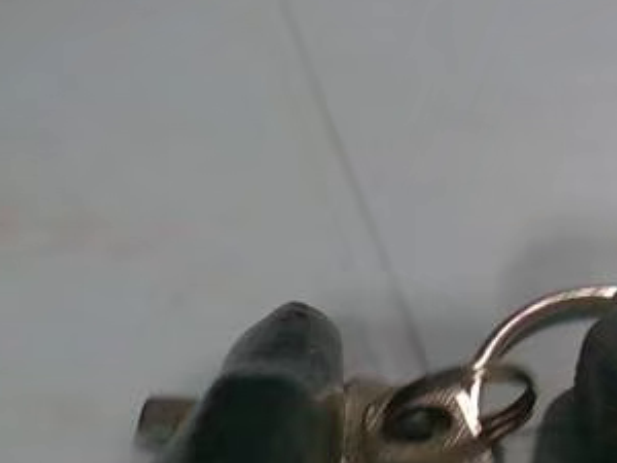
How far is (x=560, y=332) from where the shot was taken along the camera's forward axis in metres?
0.11

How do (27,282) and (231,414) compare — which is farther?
(27,282)

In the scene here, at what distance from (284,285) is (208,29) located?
0.206ft

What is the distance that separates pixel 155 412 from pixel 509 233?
5.7 cm

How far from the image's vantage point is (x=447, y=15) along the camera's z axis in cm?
16.0

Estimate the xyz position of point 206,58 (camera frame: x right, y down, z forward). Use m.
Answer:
(-0.018, -0.031, 0.158)

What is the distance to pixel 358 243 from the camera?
127mm

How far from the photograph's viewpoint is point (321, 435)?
0.08 m

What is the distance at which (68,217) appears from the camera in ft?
0.44

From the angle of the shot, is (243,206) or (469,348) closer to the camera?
(469,348)

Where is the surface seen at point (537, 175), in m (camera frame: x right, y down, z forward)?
(0.037, -0.009, 0.132)

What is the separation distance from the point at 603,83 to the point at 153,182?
7.9 centimetres

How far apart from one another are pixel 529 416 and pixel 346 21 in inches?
3.50

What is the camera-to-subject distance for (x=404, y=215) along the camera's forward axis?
12.9 centimetres

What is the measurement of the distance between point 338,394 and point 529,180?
0.182 feet

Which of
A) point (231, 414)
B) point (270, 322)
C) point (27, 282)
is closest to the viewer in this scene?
point (231, 414)

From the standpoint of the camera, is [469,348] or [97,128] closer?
[469,348]

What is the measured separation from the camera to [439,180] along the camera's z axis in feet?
0.44

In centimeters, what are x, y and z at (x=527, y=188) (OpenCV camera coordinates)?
(3.4, -0.7, 13.0)

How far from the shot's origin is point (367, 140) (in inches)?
5.54

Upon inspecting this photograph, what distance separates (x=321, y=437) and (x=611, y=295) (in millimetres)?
54

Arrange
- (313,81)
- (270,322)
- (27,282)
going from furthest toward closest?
1. (313,81)
2. (27,282)
3. (270,322)

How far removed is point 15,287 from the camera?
127 mm
